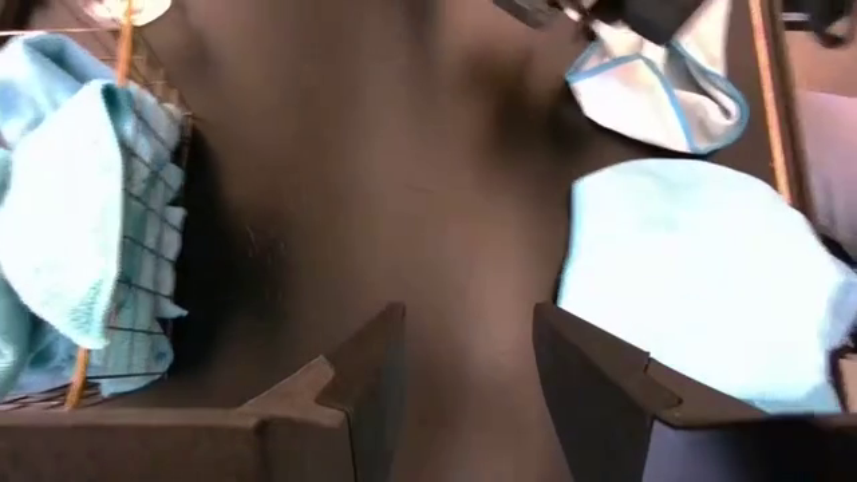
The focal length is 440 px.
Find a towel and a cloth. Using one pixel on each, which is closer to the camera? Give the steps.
Towel: at (90, 133), depth ≈ 24.9 cm
Cloth: at (652, 89), depth ≈ 35.3 cm
Depths: 24.9 < 35.3
Closer to the camera: towel
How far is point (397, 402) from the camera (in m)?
0.090
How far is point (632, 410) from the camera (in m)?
0.062
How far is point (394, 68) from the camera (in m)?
0.399
